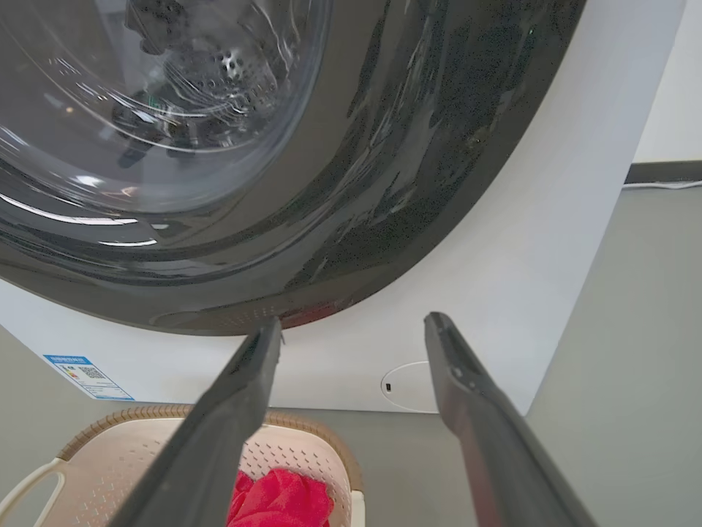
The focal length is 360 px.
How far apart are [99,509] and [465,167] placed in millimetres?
438

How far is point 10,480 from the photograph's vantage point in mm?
431

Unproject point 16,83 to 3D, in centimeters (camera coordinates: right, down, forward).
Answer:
(-22.4, -12.1, 23.6)

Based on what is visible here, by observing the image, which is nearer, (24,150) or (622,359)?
(24,150)

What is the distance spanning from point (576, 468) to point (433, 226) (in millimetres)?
327

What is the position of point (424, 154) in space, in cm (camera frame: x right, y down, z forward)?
(4.0, -6.0, 20.1)

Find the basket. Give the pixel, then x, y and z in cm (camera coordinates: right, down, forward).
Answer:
(121, 454), at (-23.4, 19.3, 34.1)

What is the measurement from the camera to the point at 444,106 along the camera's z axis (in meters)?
0.186

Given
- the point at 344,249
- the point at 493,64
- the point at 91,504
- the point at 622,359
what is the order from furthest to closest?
the point at 622,359
the point at 91,504
the point at 344,249
the point at 493,64

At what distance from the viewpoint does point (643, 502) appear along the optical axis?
1.059 feet

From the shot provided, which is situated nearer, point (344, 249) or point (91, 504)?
point (344, 249)

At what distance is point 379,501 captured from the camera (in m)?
0.357

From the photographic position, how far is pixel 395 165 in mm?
206

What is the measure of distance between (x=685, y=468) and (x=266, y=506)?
42.1 cm

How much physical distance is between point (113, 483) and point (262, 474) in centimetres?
15.5

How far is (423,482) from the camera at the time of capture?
0.366 m

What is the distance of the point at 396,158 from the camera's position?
20.4 cm

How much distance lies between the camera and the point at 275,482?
31.6 cm
